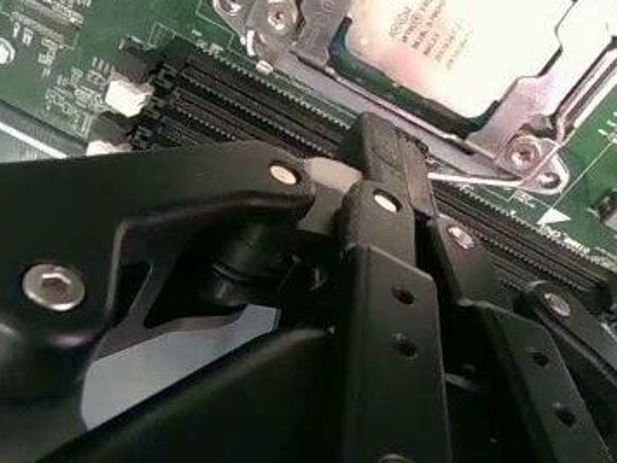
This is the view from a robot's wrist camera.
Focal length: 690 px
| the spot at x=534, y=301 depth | 120 mm |
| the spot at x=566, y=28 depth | 150 mm |
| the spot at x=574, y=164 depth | 178 mm |
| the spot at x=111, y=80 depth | 171 mm |
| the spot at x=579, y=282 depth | 196 mm |
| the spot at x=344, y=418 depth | 72 mm |
